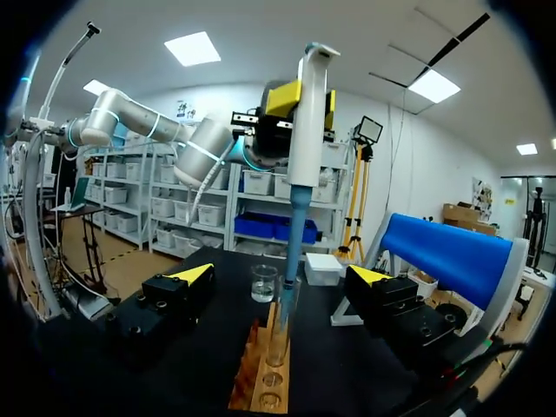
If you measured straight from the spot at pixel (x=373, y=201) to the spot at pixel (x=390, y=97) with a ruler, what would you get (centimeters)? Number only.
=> 161.8
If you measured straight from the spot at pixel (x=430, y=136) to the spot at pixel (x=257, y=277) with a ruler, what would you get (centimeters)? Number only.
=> 348.0
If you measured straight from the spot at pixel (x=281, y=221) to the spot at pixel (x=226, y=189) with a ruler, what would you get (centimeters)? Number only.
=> 76.8
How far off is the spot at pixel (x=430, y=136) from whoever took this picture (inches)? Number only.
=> 88.4
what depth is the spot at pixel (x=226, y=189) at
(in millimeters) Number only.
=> 2073
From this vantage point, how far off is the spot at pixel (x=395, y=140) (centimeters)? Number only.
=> 227.2
